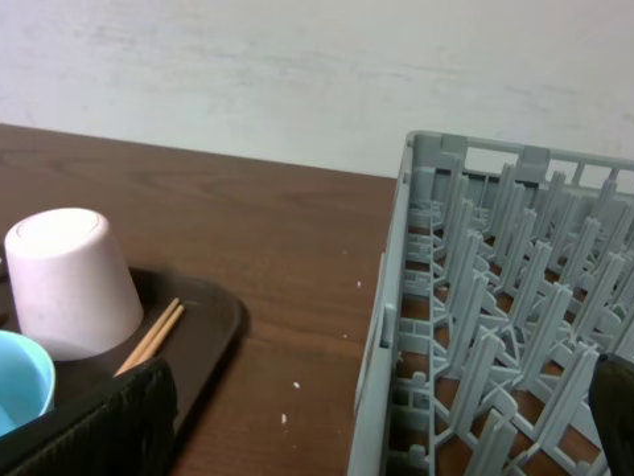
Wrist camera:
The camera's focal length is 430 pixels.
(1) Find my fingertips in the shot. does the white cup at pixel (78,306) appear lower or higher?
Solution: In the shot, the white cup at pixel (78,306) appears higher than the fingertips.
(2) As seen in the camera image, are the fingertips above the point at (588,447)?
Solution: Yes.
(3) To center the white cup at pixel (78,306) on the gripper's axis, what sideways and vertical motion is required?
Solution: In the gripper frame, pointing the fingers straight at the white cup at pixel (78,306) calls for a shift of 18.8 centimeters left and 8.2 centimeters down.
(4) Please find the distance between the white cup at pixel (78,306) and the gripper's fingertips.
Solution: The fingertips are 25.7 centimeters from the white cup at pixel (78,306).
